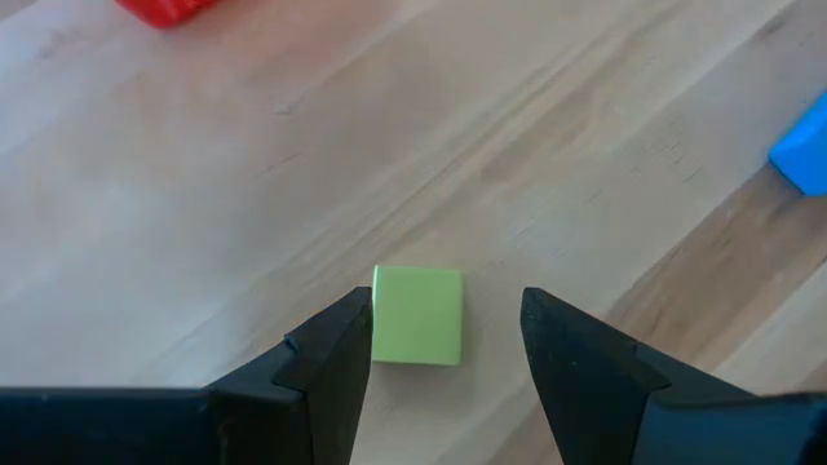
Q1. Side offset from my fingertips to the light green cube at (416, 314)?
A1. Left by 10 mm.

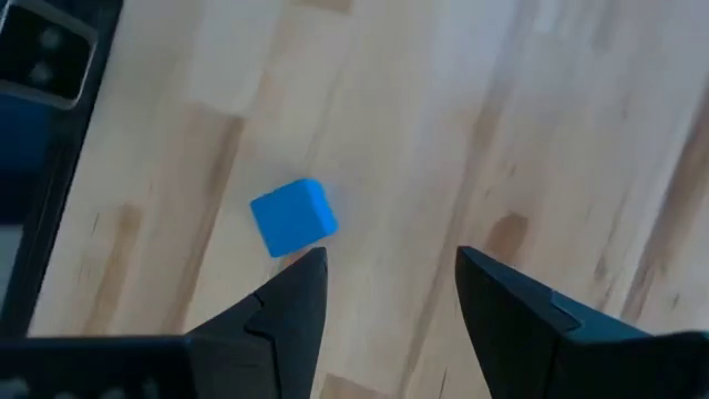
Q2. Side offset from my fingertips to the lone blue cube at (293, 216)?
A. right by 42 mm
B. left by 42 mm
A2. B. left by 42 mm

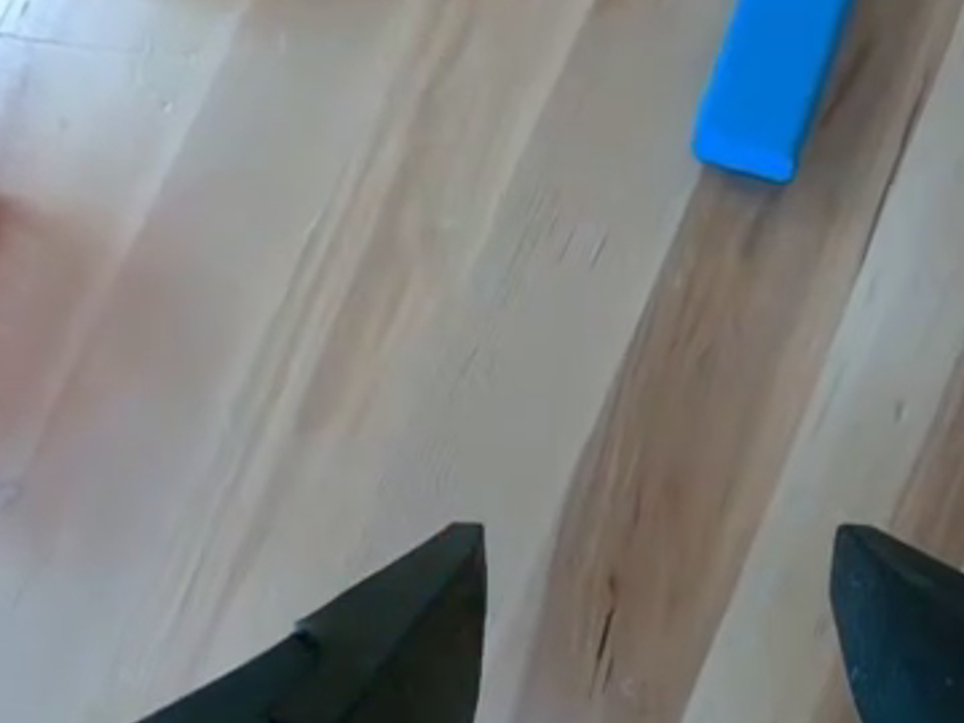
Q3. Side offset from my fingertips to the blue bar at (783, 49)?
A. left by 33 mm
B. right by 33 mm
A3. B. right by 33 mm

